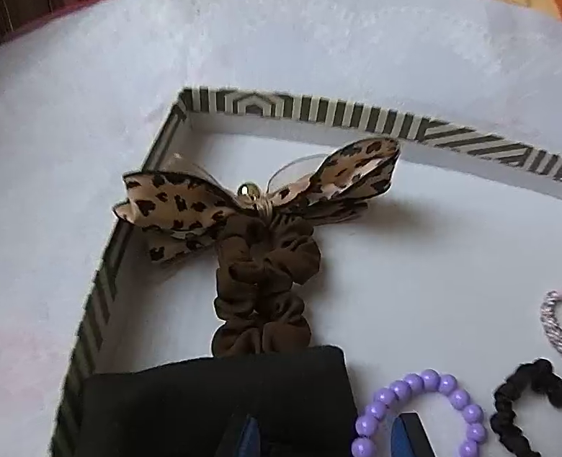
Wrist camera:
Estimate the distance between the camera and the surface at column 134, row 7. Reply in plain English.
It's roughly 308 millimeters from the lens.
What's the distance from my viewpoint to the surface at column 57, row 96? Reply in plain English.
It's about 291 millimeters away.
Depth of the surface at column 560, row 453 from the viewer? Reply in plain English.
Roughly 164 millimeters.
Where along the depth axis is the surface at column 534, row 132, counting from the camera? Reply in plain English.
Its depth is about 280 millimeters.
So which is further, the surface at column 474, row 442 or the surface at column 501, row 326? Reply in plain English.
The surface at column 501, row 326.
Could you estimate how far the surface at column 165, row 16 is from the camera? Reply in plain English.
It's 303 millimeters away.
